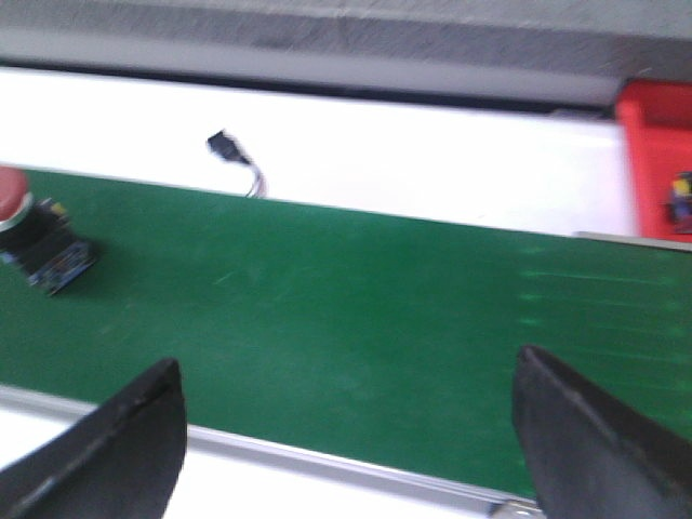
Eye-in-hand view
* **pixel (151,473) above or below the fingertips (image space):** below
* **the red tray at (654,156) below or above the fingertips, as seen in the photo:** above
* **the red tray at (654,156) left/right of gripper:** right
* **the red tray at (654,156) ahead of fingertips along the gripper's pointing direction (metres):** 0.314
